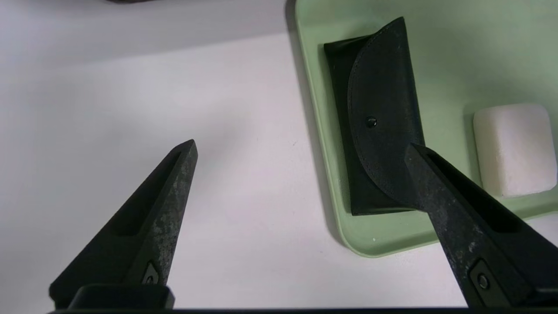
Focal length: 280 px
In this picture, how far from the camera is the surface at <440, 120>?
Its depth is about 0.281 m.
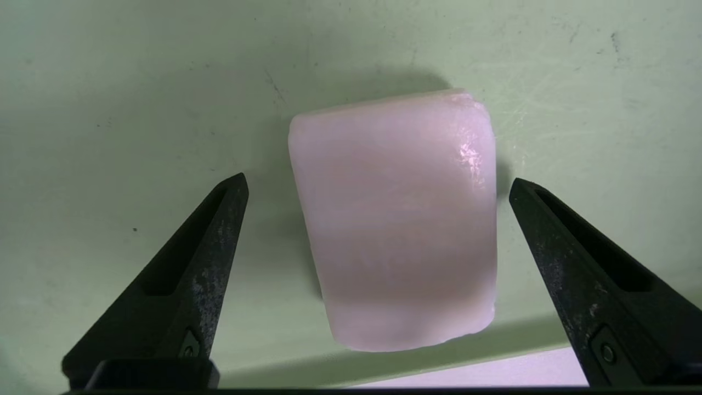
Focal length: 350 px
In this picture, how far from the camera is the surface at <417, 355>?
Its depth is about 0.159 m.
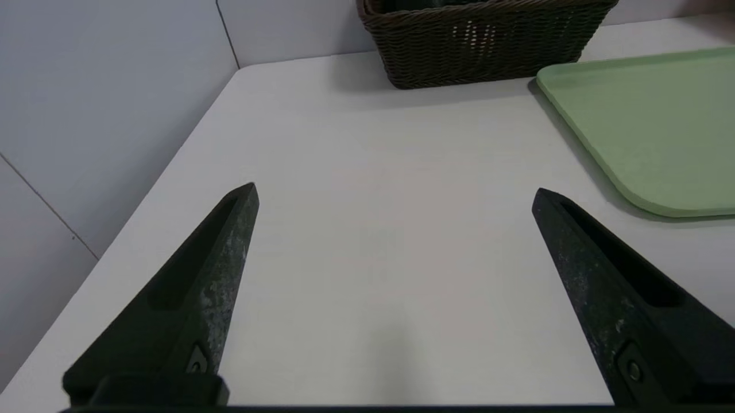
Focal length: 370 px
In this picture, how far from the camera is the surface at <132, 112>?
Its depth is about 0.396 m.
